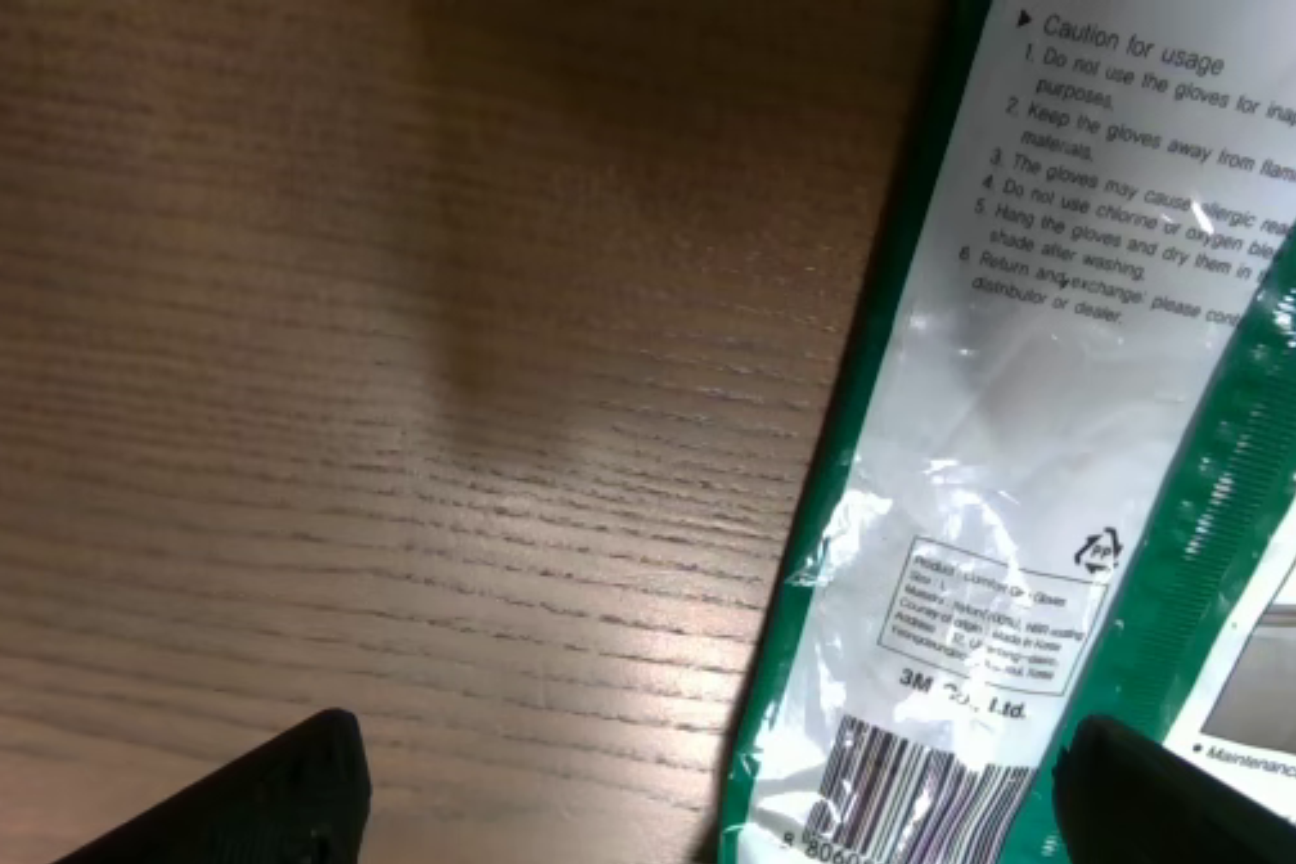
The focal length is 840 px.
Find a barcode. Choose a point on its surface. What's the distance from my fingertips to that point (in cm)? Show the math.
Where the fingertips would meet: at (699, 759), depth ~ 9.5 cm
Barcode: at (916, 811), depth ~ 15.2 cm
Forward = object depth - fingertip depth = 15.2 - 9.5 = 5.7 cm
Right of the fingertips ~ 3.9 cm
Down from the fingertips ~ 3.0 cm
Distance = sqrt(forward**2 + right**2 + down**2) = sqrt(5.7**2 + 3.9**2 + 3.0**2) = 7.5 cm
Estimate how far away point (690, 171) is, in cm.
12.8
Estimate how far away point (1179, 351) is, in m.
0.125
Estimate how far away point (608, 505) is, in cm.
14.6
